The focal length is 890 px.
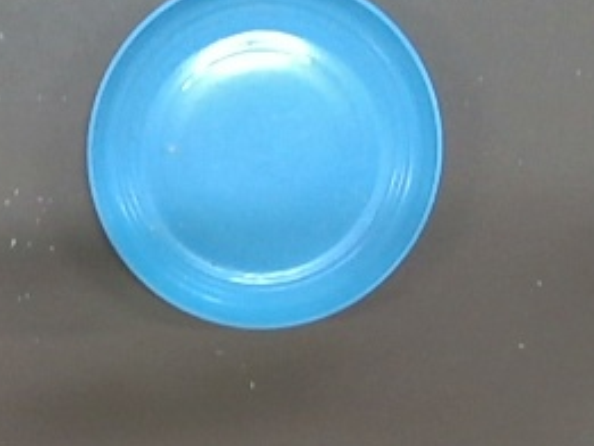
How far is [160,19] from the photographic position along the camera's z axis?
1.581ft

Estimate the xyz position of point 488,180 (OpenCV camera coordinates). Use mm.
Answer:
(112, -24, 550)

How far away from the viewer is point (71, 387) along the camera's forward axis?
532 millimetres

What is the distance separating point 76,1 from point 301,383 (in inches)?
10.40

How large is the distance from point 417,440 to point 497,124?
203 millimetres

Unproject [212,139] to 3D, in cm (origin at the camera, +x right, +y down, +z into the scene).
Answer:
(-4.9, -4.7, 51.4)

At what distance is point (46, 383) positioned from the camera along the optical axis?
1.737 ft

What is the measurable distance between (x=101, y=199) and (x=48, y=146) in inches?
1.87

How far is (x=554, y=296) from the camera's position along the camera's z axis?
56.9cm

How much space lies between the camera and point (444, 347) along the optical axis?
1.850 ft

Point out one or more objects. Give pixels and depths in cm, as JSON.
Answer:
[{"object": "blue plate", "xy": [265, 146], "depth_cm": 52.0}]

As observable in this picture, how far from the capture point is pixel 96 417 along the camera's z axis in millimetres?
538

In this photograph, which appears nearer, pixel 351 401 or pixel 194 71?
pixel 194 71

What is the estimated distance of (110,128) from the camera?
0.49 metres

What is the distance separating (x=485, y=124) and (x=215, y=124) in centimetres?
16.0

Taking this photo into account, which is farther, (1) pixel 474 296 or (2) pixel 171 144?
(1) pixel 474 296

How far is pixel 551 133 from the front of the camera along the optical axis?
551 mm

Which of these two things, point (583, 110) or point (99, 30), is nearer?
point (99, 30)
